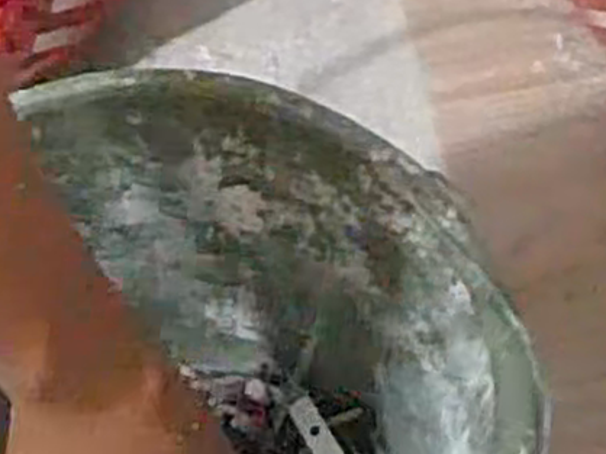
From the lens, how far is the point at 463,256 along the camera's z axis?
1.111ft

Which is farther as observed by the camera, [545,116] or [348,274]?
[545,116]

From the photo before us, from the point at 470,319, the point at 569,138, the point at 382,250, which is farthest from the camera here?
the point at 569,138

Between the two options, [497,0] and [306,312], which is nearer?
[306,312]

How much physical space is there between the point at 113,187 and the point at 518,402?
176mm

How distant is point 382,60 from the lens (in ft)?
1.880

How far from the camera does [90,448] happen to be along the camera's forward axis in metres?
0.365

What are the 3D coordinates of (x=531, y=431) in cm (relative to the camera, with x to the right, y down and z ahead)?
(6.2, 5.6, 30.9)

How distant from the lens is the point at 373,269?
38.9 cm

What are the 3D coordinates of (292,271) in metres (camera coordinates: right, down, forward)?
(-0.004, 0.017, 0.428)

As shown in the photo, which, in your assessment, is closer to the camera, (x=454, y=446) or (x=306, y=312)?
(x=454, y=446)

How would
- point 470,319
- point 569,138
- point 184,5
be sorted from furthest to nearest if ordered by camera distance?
point 184,5 > point 569,138 > point 470,319

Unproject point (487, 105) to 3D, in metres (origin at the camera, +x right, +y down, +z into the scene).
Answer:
(0.092, -0.061, 0.562)

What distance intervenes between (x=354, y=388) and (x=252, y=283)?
57mm

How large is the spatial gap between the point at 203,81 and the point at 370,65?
8.16 inches

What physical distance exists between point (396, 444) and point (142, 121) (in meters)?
0.154

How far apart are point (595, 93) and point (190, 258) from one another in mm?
227

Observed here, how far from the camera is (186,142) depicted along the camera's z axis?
0.396 metres

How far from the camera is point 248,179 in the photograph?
40.2cm

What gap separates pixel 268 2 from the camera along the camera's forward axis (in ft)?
1.956

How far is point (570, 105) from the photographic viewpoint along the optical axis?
0.551m

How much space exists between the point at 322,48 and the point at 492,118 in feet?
0.308

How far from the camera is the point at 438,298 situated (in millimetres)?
355
